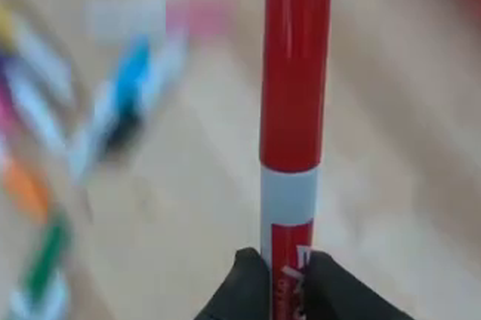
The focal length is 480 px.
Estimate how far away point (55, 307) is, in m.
0.251
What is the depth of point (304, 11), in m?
0.073
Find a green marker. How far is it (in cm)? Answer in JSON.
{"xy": [37, 314], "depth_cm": 24.9}
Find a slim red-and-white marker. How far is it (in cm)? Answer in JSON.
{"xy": [298, 144], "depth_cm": 8.3}
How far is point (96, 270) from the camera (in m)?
0.262
